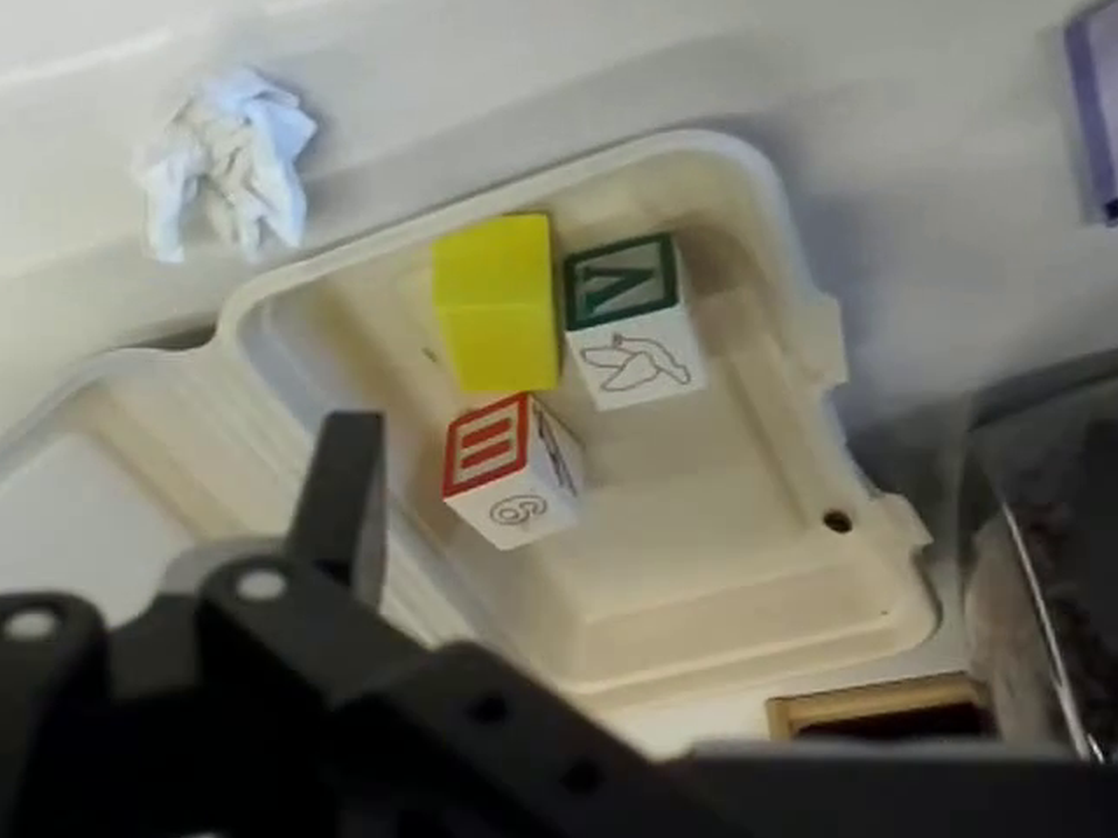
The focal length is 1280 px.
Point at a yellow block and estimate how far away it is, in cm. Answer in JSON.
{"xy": [497, 305], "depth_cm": 33.0}
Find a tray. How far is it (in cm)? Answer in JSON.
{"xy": [712, 520], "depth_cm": 41.9}
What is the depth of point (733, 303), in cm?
35.5
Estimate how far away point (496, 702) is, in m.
0.092
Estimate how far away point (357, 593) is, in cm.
12.5
